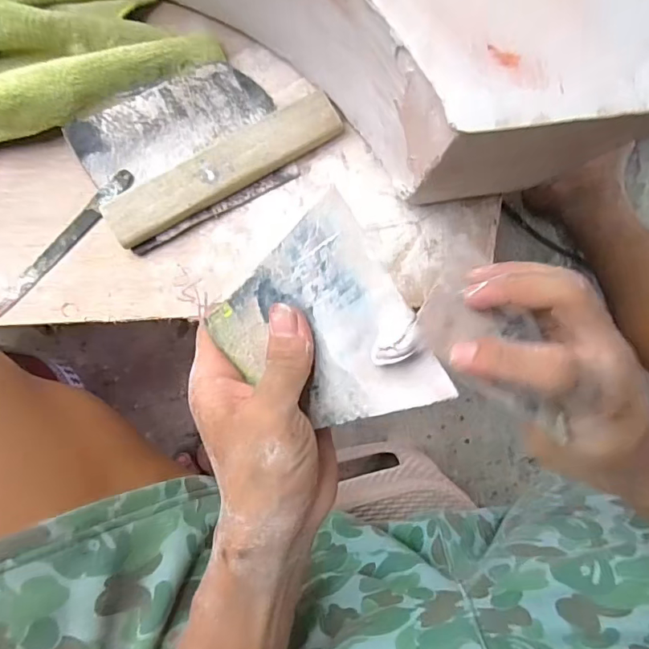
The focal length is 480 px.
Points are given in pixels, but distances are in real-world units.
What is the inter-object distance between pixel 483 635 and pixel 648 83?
0.335 m

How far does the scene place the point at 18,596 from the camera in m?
0.248

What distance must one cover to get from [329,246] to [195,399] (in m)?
0.106

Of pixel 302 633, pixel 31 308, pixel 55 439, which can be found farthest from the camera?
pixel 31 308

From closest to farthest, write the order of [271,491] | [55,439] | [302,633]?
[271,491], [55,439], [302,633]

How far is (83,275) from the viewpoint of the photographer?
0.377m

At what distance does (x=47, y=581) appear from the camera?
0.255 metres

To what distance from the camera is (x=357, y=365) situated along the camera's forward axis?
24.8 cm

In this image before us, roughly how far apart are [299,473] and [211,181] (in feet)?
0.796

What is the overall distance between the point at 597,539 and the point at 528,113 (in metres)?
0.302

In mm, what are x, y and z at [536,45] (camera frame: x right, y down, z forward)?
(118, -155, 269)

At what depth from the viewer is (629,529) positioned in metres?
0.358

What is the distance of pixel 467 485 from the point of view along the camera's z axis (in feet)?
2.139

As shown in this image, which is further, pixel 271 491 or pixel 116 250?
pixel 116 250

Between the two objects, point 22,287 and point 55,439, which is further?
point 22,287

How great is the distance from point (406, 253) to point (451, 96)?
15.2cm

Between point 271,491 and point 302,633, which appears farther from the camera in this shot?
point 302,633

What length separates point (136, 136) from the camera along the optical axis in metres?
0.378

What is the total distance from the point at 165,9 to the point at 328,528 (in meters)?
0.449

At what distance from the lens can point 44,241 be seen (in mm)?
378

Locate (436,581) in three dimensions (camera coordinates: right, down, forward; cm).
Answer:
(7.8, 17.9, 33.7)

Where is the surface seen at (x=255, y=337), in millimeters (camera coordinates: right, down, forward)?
(-37, 7, 262)

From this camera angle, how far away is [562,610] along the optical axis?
30.5 cm
